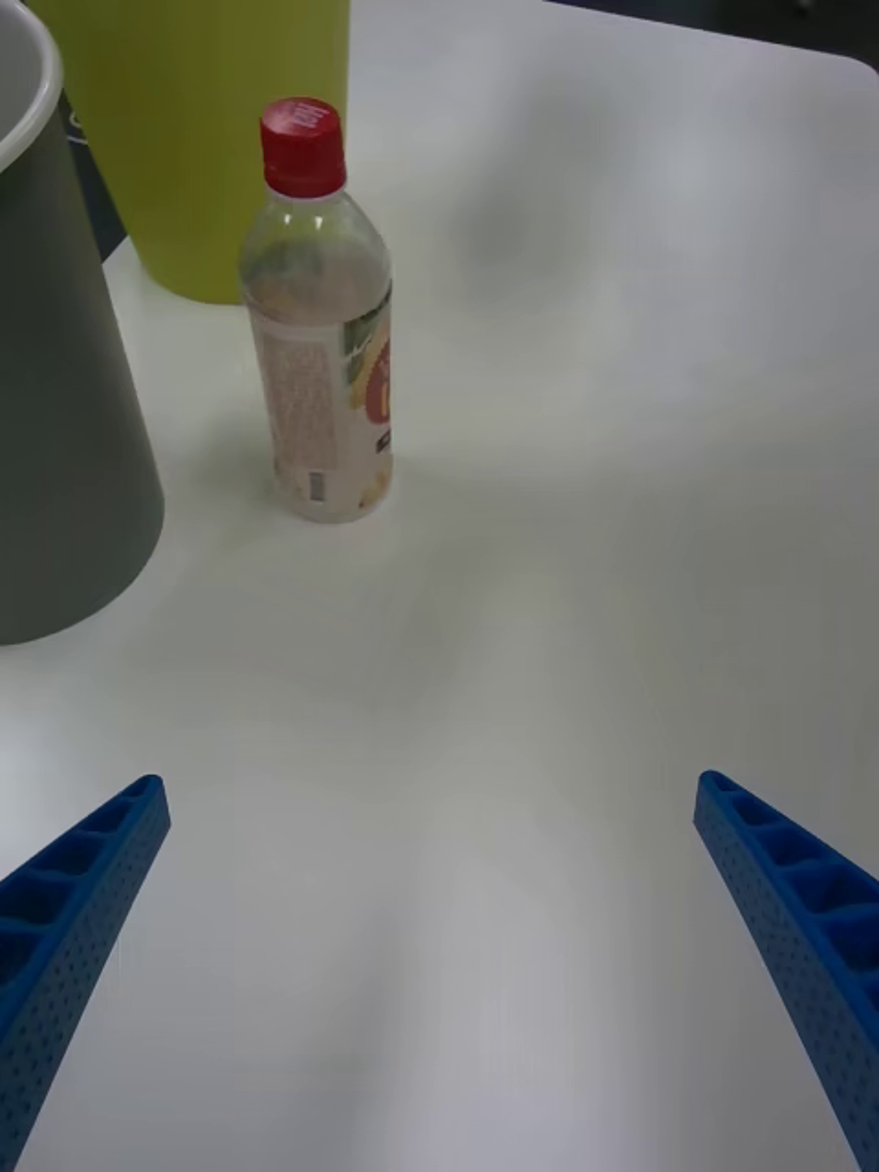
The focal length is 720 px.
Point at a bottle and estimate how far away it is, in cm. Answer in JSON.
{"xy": [315, 286], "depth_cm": 29.8}
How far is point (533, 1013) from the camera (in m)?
0.304
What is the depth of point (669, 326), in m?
0.540
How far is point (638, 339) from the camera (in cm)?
52.9
